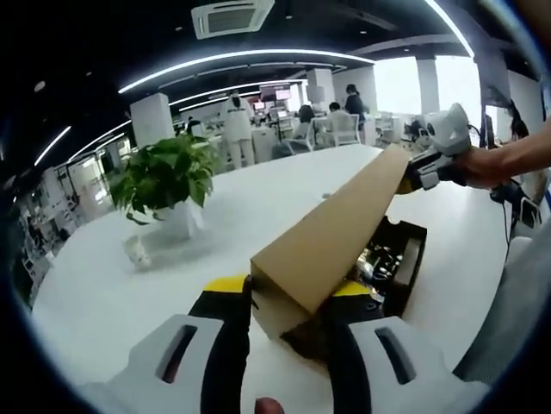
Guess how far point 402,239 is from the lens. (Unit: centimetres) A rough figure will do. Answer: The camera is 30 centimetres from point 402,239.
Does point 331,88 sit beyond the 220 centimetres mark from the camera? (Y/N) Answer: Y
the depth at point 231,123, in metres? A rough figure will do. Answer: 2.48 metres from the camera.
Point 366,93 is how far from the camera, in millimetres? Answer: Estimated at 4923 millimetres.
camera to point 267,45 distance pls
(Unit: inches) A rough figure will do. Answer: Point 267,45 sits about 126 inches away.
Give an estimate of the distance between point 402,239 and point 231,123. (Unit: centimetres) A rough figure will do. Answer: roughly 269 centimetres
